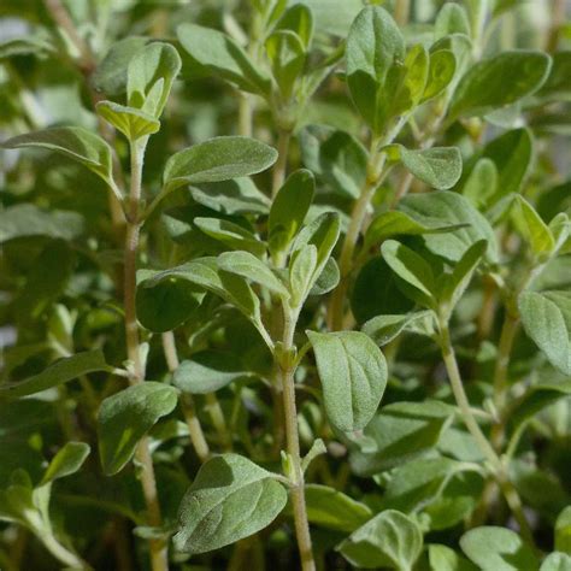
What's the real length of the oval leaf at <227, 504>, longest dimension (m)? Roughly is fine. 0.01
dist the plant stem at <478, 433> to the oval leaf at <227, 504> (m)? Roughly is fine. 0.03
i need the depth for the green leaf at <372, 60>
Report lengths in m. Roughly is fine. 0.15
